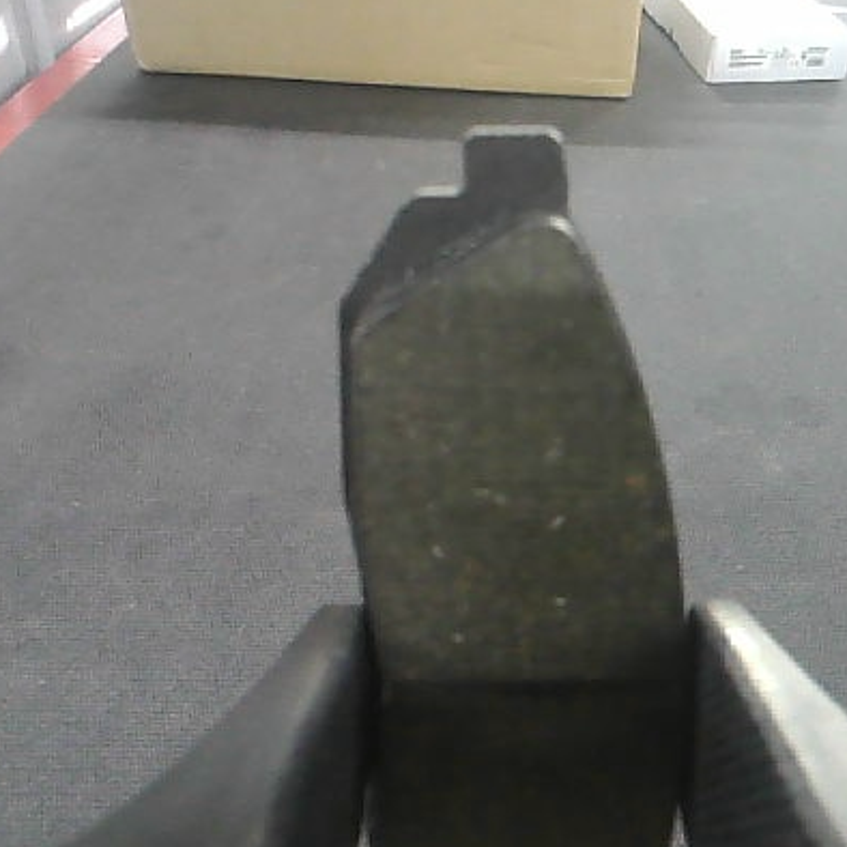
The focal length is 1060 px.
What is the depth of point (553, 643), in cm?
11.4
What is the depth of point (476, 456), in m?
0.110
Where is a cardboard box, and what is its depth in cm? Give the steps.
Position in the image: (529, 16)
Edges: (127, 18), (639, 18)
Apparent span = 639 − 127 = 512 px
True span ≈ 44.3 cm
Depth = focal length × true span / apparent span = 1060 × 44.3 / 512 = 91.7 cm
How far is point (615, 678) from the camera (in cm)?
11.6
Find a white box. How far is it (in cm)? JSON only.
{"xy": [736, 16], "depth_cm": 102.0}
